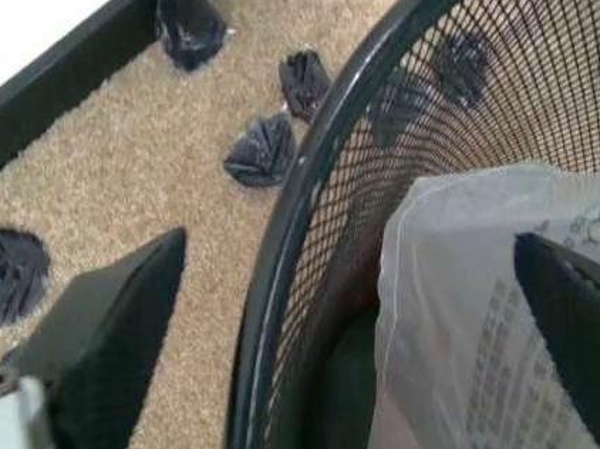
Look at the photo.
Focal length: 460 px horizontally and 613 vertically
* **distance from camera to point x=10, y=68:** 33.0 centimetres
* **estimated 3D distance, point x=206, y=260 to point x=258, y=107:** 10.9 centimetres
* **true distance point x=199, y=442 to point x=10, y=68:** 24.1 centimetres
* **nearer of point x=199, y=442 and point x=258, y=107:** point x=199, y=442
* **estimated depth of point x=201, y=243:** 37.0 centimetres
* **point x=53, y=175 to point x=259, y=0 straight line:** 20.8 centimetres
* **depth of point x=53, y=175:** 37.7 centimetres
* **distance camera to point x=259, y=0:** 42.0 centimetres
